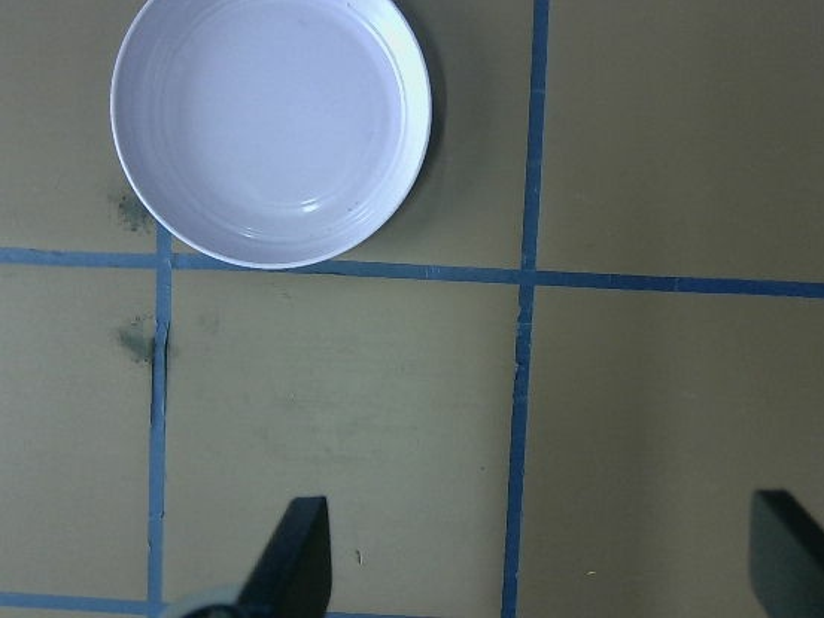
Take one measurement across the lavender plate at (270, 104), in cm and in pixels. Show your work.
Actual span ≈ 19.9 cm
Edges: (111, 106), (431, 106)
Span in the image = 431 − 111 = 320 px
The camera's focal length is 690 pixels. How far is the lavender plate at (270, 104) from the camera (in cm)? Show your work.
Distance from the camera = focal length × actual span ÷ span in the image = 690 × 19.9 ÷ 320 = 42.9 cm
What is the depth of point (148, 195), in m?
0.430
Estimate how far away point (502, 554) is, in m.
0.462
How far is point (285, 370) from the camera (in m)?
0.458
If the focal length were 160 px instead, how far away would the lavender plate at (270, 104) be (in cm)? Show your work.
Distance from the camera = focal length × actual span ÷ span in the image = 160 × 19.9 ÷ 320 = 9.9 cm
